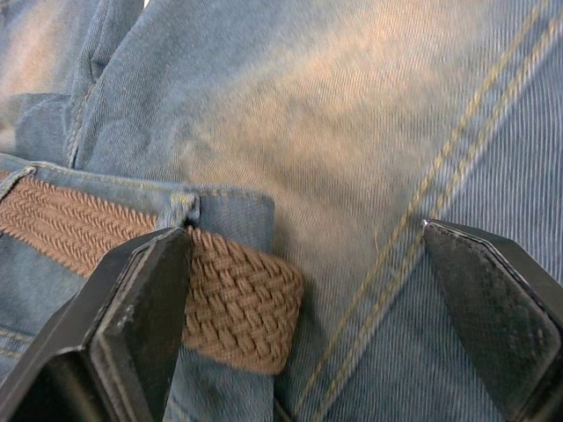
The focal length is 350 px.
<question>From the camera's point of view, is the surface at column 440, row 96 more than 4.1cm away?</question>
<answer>Yes.</answer>
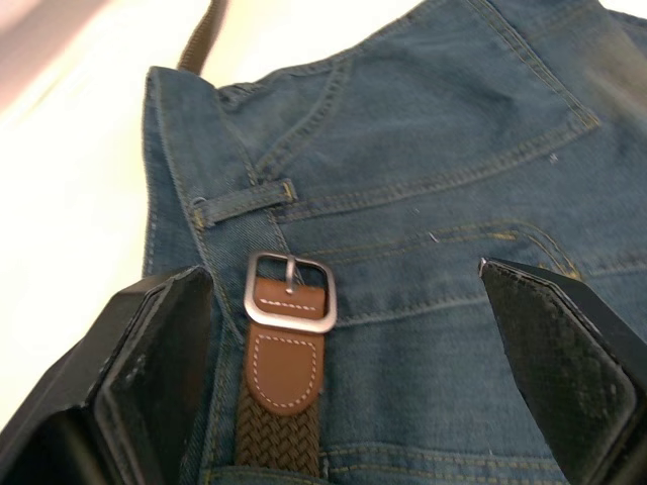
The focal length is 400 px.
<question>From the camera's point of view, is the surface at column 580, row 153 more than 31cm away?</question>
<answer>No.</answer>
